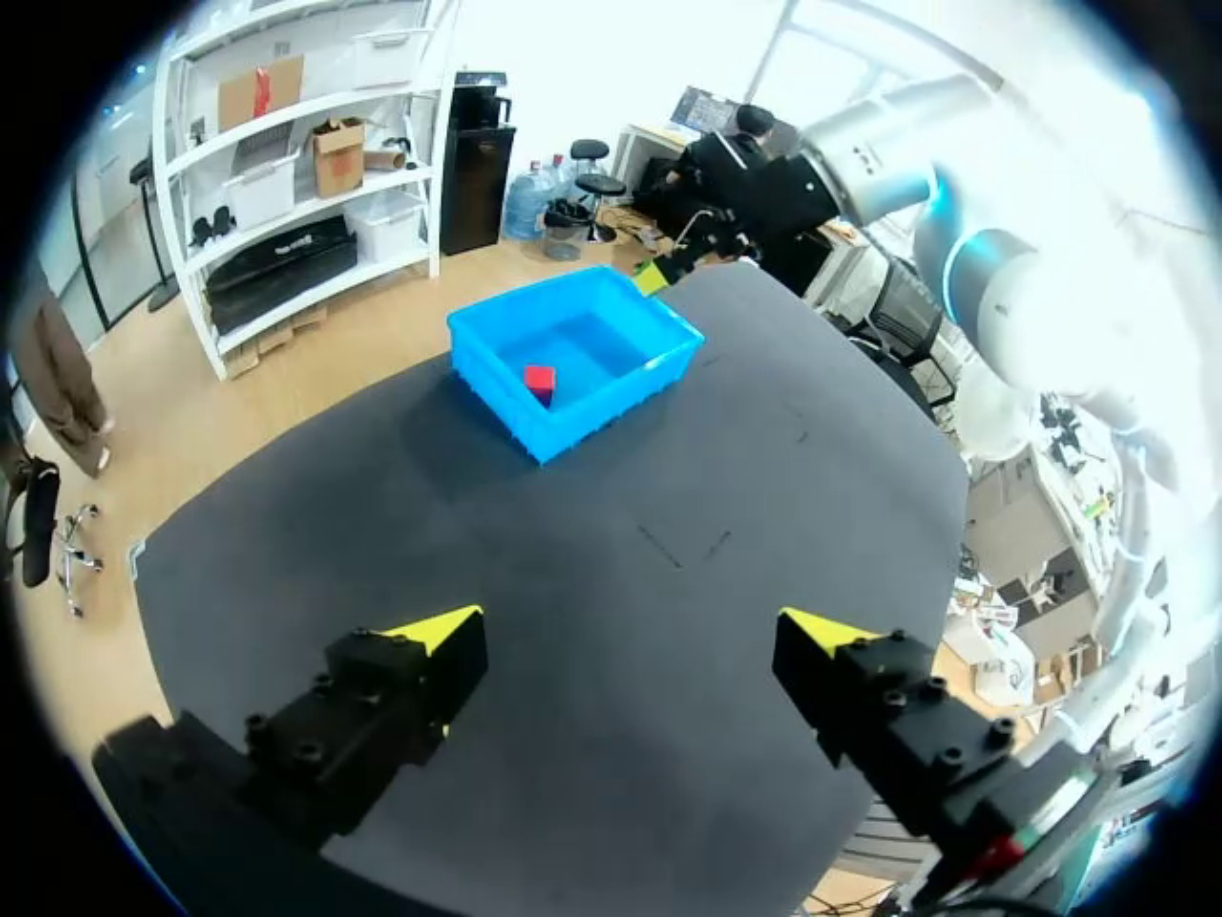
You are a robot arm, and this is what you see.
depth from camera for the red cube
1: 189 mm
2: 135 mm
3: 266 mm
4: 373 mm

4

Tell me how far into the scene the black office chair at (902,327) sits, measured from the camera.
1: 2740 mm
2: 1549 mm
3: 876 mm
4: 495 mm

2

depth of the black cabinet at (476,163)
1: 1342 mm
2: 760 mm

1

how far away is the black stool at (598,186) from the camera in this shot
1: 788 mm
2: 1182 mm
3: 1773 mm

3

